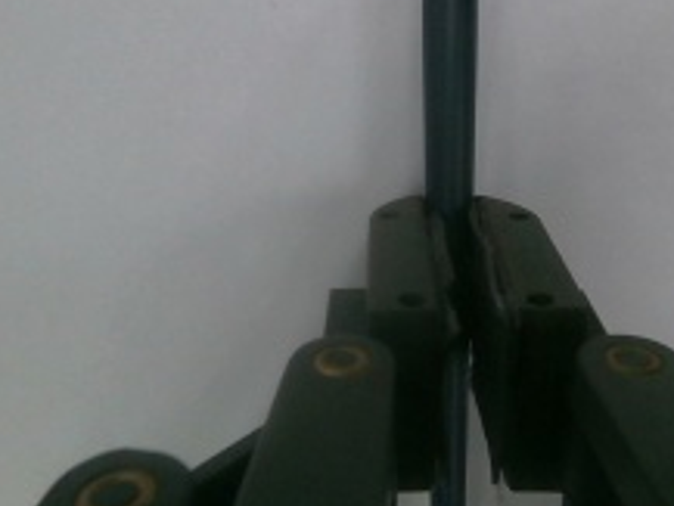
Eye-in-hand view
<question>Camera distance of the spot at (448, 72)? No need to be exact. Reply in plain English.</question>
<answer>The z-distance from the camera to the spot at (448, 72) is 9 cm.</answer>
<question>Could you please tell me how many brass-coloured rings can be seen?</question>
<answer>Three rings</answer>
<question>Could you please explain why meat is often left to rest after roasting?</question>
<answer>Resting helps the meat hold on to its juices, so less is lost when it is carved.</answer>
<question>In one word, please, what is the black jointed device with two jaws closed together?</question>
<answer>Gripper</answer>
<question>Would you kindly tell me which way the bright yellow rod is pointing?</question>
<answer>The rod is actually a dark bluish colour rather than bright yellow, and it runs up and down the photo.</answer>
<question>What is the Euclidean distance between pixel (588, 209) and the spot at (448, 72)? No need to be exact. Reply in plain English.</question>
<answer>The actual distance between pixel (588, 209) and the spot at (448, 72) is close to 4 cm.</answer>
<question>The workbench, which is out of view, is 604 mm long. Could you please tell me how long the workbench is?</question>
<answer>The workbench is 604 mm long.</answer>
